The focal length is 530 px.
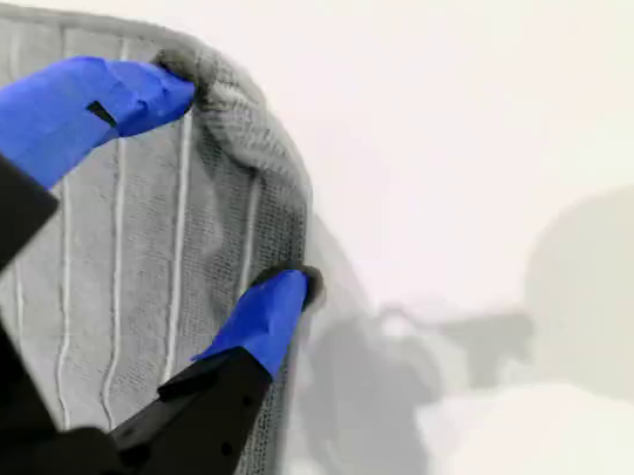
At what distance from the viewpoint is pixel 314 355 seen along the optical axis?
151 mm

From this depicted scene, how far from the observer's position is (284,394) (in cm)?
15.8

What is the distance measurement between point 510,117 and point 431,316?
0.168ft

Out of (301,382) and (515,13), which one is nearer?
(515,13)

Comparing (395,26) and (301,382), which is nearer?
(395,26)

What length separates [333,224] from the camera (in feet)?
0.46

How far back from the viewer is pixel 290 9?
0.434ft

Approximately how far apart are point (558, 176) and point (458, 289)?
3.5 cm

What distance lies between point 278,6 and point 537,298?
3.74 inches

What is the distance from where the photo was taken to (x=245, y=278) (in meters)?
0.15

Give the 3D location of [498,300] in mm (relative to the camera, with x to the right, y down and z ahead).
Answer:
(43, 15, 124)

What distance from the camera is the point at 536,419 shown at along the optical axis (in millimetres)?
126

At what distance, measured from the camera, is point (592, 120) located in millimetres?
106

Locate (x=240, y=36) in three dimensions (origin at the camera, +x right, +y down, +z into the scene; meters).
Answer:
(-0.020, -0.053, 0.140)

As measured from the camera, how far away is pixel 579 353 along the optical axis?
118mm

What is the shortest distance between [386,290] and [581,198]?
0.168 ft

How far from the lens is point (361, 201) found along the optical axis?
0.13 meters

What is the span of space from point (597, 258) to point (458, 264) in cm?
3.0

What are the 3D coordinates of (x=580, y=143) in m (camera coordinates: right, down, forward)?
(0.055, -0.020, 0.108)

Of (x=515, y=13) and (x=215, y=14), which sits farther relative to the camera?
(x=215, y=14)

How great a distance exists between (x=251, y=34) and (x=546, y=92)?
2.97 inches
